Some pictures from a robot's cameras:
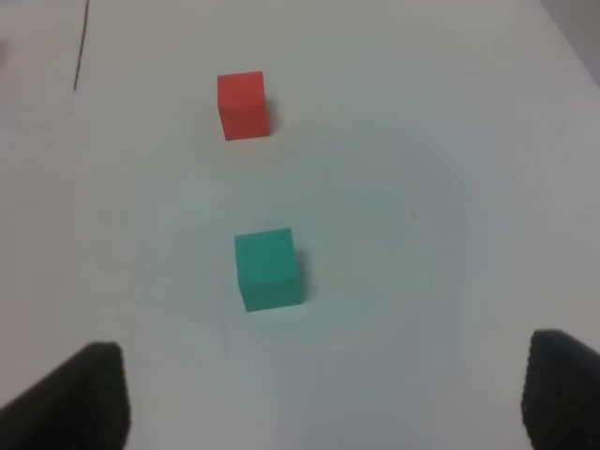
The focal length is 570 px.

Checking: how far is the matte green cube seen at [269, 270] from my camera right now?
Roughly 380 millimetres
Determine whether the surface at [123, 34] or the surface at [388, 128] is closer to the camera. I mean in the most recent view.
The surface at [388, 128]
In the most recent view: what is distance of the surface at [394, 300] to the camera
Roughly 410 millimetres
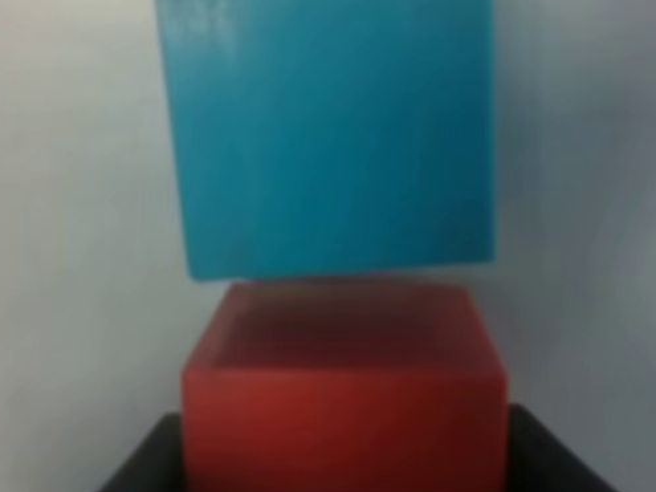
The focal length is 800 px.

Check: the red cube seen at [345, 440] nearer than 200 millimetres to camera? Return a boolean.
True
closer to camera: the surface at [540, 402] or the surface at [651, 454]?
The surface at [651, 454]
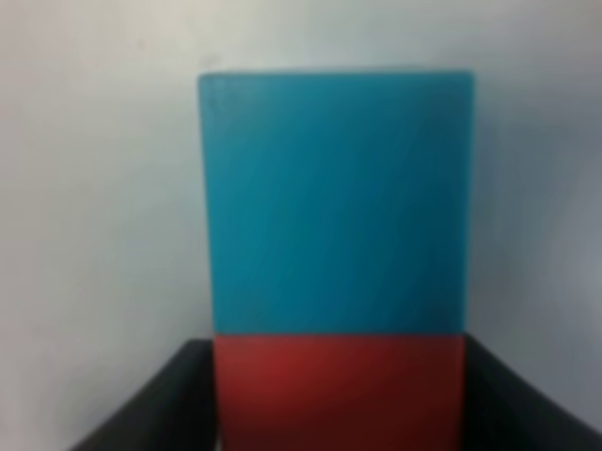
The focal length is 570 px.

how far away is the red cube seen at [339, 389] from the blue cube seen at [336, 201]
Roughly 34 millimetres
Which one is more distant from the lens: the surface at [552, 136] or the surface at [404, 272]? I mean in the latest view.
The surface at [552, 136]
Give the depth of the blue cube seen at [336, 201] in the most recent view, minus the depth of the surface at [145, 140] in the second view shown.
-44 millimetres
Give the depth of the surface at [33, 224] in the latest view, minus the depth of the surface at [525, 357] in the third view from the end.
-255 millimetres
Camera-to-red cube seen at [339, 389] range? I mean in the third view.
Roughly 101 millimetres
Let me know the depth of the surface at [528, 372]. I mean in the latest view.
Roughly 97 millimetres
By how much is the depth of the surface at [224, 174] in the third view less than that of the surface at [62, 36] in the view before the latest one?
39 millimetres
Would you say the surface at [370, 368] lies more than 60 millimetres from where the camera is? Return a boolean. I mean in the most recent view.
True
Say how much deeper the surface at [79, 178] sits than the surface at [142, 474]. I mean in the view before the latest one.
Roughly 28 millimetres
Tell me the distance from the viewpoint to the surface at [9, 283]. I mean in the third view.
Roughly 129 millimetres
